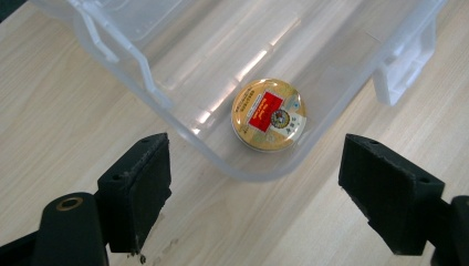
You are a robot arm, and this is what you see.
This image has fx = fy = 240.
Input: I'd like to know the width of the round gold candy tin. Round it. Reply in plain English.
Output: About 3 inches across.
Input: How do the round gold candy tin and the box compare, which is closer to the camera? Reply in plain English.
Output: The round gold candy tin is nearer.
